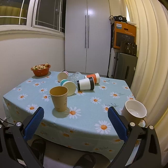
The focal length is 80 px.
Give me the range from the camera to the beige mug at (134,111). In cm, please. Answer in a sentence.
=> It's 28.0 centimeters away.
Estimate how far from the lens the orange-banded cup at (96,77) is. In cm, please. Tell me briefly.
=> About 50.4 centimeters from the camera.
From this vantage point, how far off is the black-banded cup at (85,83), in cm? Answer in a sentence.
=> The depth is 42.9 centimeters.
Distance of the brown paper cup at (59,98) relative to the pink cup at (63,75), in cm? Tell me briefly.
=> About 27.8 centimeters apart.
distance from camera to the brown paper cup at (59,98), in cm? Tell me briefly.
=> About 25.6 centimeters from the camera.
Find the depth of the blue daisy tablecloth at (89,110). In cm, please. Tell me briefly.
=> Approximately 32.0 centimeters.
